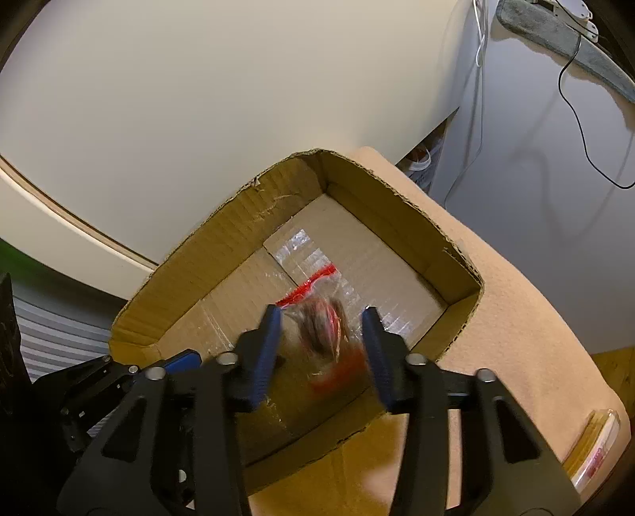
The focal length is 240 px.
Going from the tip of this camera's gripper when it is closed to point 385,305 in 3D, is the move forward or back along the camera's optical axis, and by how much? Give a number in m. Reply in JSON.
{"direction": "forward", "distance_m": 0.050}

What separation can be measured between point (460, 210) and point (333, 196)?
659 millimetres

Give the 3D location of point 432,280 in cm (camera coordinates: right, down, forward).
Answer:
(8.6, 2.1, 17.1)

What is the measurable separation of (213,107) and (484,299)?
9.90 inches

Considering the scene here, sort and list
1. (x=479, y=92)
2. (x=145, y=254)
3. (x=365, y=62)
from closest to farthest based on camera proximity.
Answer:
(x=145, y=254) → (x=365, y=62) → (x=479, y=92)

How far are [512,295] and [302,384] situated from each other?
191 millimetres

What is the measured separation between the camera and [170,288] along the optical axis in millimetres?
181

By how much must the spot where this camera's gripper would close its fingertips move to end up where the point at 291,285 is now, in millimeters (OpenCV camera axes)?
(-24, -9, 72)

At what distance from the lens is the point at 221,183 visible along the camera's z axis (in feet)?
0.600

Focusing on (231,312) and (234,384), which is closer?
(234,384)

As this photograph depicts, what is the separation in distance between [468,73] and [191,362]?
630 millimetres

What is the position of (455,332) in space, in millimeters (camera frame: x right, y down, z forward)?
(74, 44, 113)

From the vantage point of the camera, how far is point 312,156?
0.609 ft

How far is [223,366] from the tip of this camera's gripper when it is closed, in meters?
0.068

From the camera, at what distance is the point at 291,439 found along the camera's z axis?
0.494ft

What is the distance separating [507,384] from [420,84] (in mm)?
384

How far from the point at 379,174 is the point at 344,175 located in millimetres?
71

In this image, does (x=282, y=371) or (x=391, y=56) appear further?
(x=391, y=56)

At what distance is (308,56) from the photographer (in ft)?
0.488

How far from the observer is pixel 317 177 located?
0.210 meters

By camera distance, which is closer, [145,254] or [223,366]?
[223,366]

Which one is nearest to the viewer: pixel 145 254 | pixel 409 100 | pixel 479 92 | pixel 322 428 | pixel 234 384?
pixel 234 384

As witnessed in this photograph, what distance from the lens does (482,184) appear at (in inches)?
21.44

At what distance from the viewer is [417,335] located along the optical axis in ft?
0.545

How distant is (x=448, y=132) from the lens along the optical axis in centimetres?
52.1

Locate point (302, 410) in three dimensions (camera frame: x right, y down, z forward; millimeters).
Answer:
(-13, 122, 160)

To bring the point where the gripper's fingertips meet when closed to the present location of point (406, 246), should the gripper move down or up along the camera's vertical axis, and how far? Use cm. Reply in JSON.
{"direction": "up", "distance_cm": 4.1}
